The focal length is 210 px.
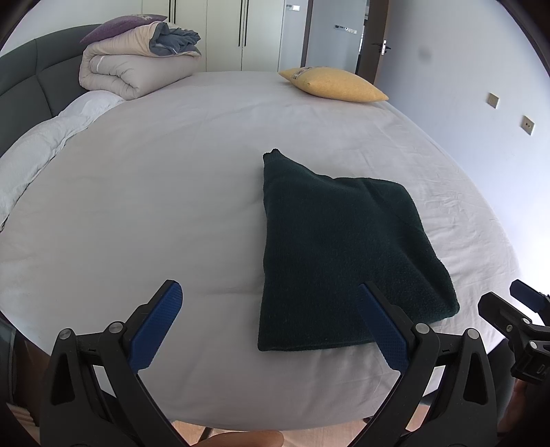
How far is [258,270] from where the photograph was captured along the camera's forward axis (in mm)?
252

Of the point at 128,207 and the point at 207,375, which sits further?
the point at 128,207

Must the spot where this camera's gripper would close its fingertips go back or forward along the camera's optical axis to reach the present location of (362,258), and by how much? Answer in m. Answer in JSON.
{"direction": "forward", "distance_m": 0.051}

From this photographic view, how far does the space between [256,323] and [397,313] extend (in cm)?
16.5

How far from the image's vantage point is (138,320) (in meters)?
0.069

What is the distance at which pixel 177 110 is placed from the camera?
2.041 feet

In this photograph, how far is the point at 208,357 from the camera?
0.587ft

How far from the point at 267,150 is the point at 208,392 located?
16.98 inches

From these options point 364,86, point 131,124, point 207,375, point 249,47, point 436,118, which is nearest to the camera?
point 207,375

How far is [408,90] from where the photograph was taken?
5.026 ft

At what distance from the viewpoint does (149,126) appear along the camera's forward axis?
0.535 m

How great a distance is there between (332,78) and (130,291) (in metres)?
0.947

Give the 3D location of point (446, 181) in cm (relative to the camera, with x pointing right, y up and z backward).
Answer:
(50.1, 11.7, -43.6)

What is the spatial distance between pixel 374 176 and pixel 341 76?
647 millimetres

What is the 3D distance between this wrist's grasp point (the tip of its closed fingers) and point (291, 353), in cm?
11.7

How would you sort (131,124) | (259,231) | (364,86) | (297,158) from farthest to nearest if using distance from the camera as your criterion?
(364,86) → (131,124) → (297,158) → (259,231)

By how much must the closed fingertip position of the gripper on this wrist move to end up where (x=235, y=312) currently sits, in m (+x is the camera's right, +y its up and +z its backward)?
(-0.037, -0.063, -0.085)

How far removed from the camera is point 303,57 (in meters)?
2.182

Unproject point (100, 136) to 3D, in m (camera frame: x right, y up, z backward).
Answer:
(-0.573, 0.295, -0.506)

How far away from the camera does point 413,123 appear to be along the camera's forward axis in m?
0.721

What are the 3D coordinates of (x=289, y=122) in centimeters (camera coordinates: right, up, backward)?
(5.7, 28.5, -55.7)

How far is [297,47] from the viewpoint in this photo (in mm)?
2022

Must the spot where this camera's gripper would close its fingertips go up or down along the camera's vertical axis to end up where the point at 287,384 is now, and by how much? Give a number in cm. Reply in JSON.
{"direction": "down", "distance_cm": 12.4}

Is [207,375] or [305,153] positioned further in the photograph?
[305,153]

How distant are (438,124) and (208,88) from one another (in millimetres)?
1836

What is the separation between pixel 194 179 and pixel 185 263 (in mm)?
177

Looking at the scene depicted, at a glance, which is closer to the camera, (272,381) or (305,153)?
(272,381)
